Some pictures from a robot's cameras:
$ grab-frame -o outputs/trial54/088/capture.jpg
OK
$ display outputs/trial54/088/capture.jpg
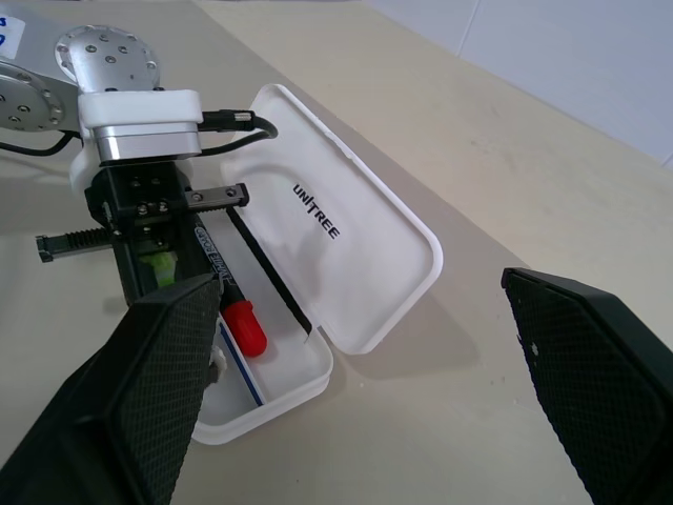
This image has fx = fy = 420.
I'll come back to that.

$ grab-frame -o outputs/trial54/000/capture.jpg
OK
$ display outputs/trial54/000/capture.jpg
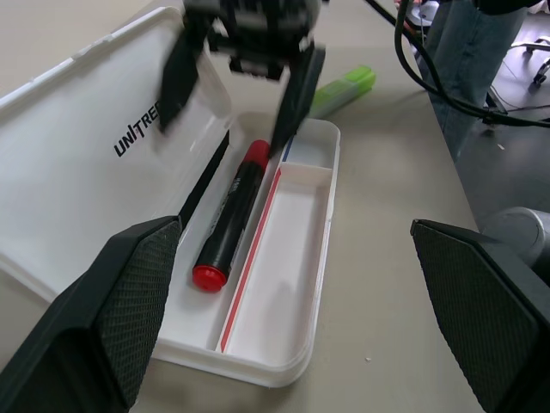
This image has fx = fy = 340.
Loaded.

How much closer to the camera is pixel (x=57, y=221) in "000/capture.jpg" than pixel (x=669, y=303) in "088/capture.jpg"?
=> 21.1 cm.
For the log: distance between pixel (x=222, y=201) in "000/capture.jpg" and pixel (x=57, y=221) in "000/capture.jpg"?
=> Approx. 10.2 cm.
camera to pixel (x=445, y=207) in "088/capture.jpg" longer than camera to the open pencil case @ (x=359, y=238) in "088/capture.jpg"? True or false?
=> True.
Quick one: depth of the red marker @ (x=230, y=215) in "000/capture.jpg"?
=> Approx. 19.9 cm.
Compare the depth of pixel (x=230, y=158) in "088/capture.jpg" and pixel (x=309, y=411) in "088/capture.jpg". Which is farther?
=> Pixel (x=230, y=158) in "088/capture.jpg".
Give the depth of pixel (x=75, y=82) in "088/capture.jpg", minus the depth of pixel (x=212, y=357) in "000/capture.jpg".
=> 8.8 cm.
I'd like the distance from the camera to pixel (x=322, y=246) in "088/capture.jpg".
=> Approx. 26.9 cm.
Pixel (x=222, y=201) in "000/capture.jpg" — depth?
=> Approx. 22.6 cm.
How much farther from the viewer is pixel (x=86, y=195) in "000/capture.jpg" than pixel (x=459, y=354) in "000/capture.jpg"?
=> Approx. 8.1 cm.
